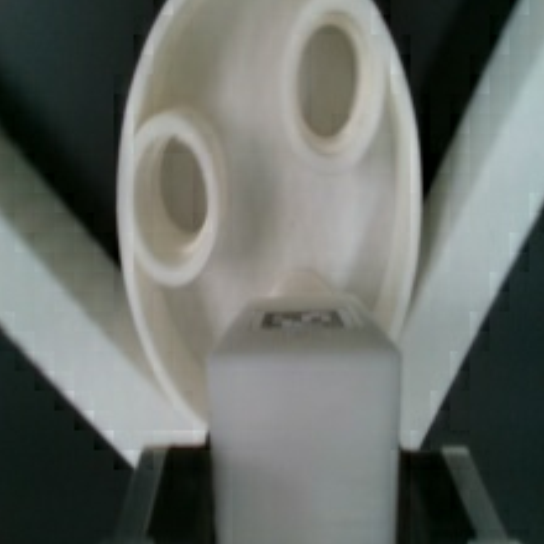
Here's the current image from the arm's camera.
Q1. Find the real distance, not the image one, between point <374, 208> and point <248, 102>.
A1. 5 centimeters

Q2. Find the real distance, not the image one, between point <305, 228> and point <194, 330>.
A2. 5 centimeters

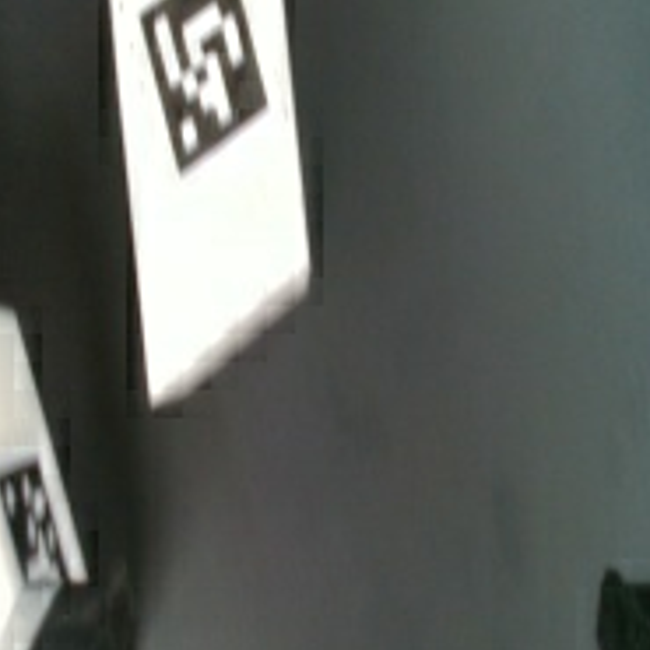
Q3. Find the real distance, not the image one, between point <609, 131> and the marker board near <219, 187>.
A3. 11 centimeters

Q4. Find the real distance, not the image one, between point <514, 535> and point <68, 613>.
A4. 11 centimeters

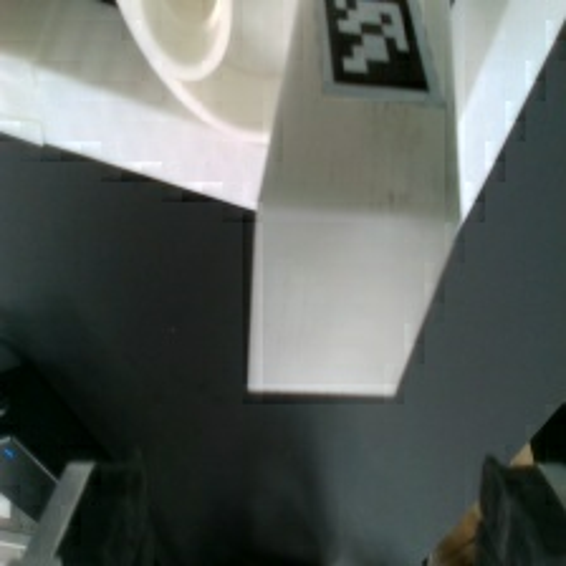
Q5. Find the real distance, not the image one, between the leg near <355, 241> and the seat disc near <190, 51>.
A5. 9 centimeters

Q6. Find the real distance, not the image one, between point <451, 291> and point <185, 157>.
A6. 17 centimeters

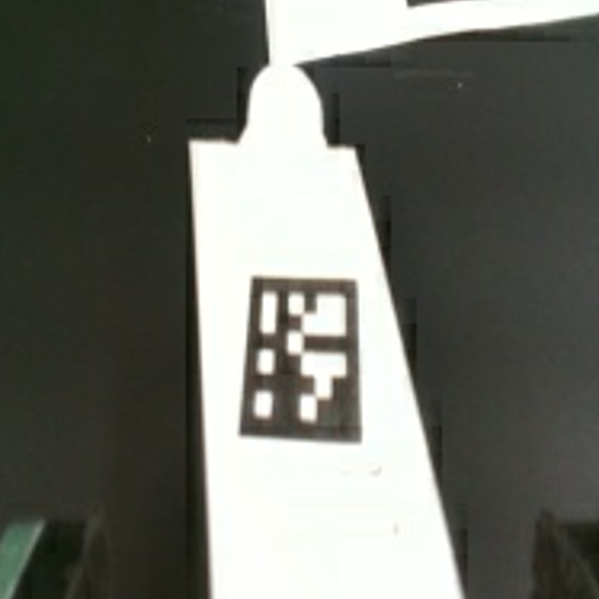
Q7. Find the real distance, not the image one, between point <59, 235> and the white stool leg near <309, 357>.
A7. 10 centimeters

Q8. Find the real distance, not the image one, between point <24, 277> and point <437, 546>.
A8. 12 centimeters

